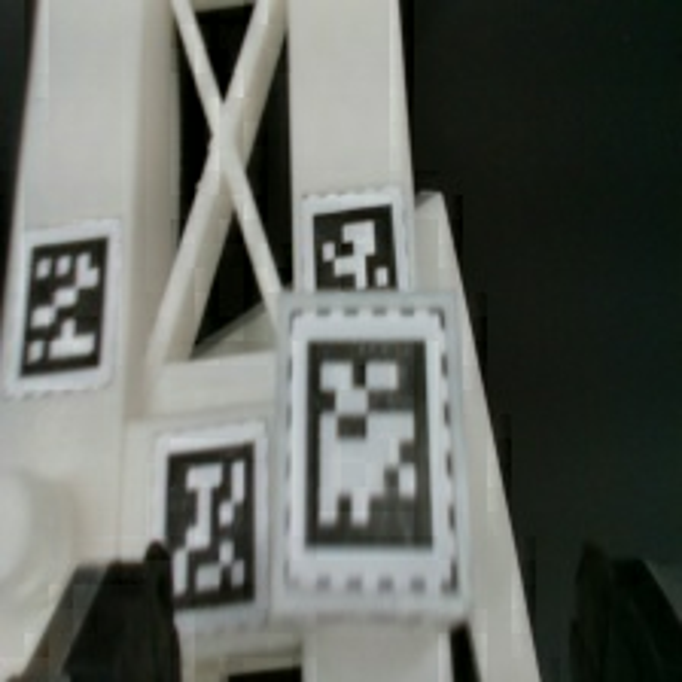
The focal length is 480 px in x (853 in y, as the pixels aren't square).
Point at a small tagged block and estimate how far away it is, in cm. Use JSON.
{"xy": [369, 513], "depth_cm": 6.8}
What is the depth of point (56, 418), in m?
0.102
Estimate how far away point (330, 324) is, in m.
0.074
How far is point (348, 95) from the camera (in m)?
0.115
